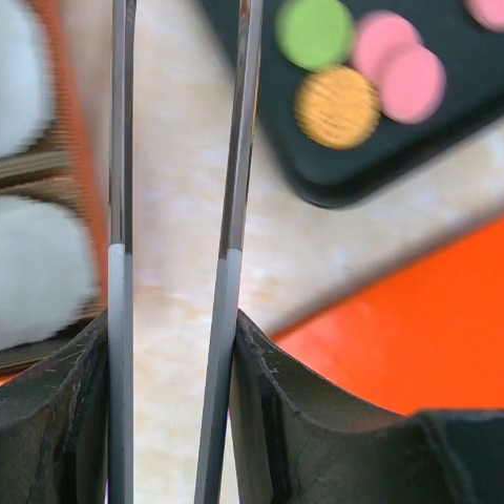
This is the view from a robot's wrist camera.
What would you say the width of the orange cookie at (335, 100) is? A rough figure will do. 5 cm wide.
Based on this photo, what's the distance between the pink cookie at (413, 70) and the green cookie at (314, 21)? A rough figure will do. Just about 7 cm.
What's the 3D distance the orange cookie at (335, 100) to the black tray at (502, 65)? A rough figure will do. I'd say 13 cm.
